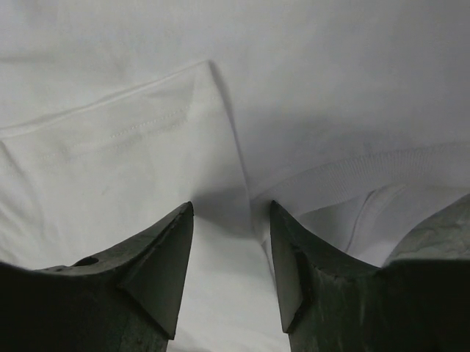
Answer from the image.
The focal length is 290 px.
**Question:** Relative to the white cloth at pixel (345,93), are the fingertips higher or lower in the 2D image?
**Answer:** lower

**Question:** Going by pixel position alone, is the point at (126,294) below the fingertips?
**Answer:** yes

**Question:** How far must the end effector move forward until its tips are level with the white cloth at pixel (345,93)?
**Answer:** 2.1cm

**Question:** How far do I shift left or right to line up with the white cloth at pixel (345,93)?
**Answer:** 4.9cm right

